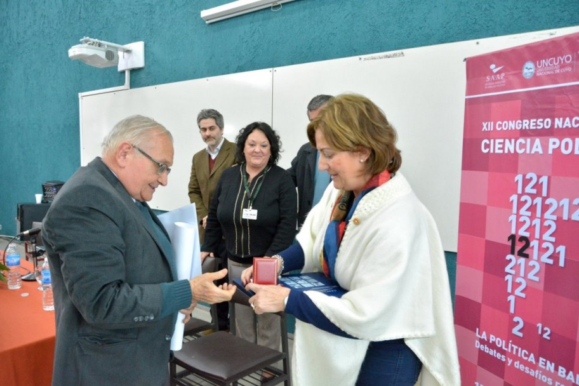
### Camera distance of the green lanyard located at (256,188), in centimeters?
about 288cm

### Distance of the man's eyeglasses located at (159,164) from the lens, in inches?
about 69in

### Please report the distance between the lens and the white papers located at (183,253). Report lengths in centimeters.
about 185cm

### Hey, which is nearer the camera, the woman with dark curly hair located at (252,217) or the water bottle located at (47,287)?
the water bottle

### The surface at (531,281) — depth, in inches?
about 78in

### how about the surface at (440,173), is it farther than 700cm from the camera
no

